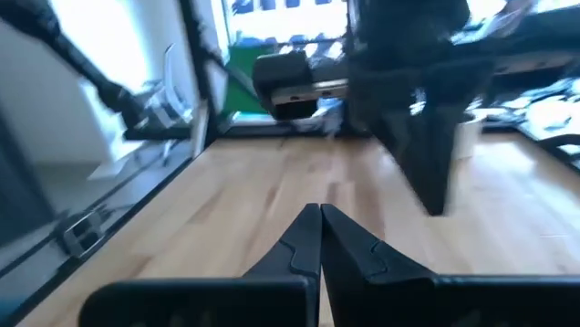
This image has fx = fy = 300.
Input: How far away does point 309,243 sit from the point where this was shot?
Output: Around 0.072 m.
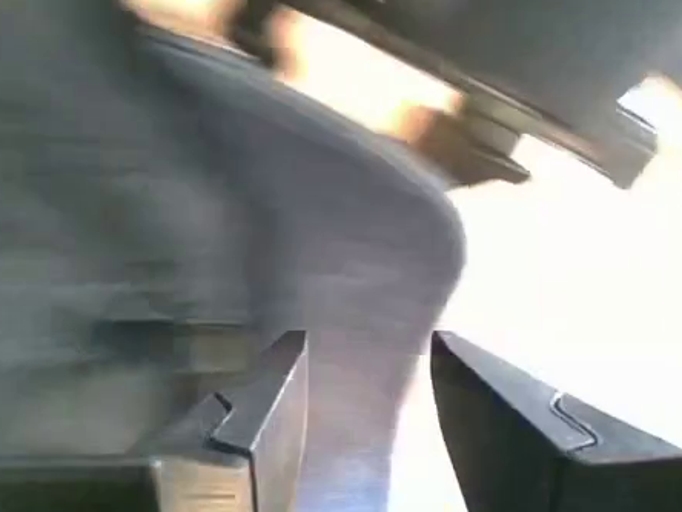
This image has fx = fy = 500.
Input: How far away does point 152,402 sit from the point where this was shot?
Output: Around 0.143 m.
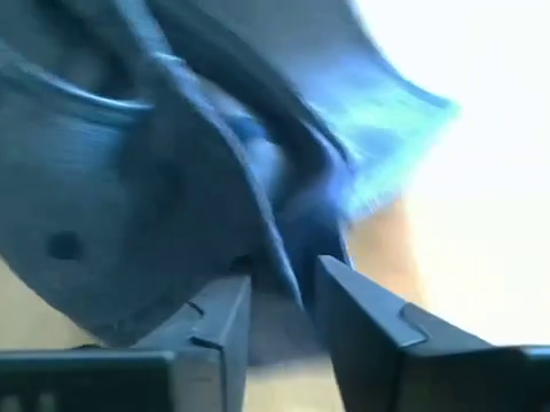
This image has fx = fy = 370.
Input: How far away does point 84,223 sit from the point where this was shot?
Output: Around 0.094 m.
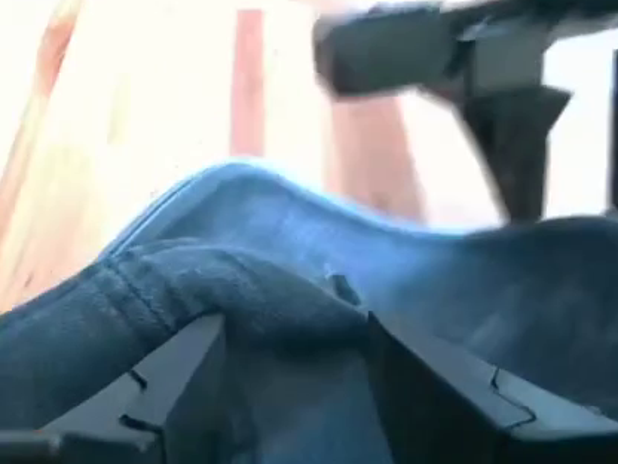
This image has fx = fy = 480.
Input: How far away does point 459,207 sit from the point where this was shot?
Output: Around 0.213 m.
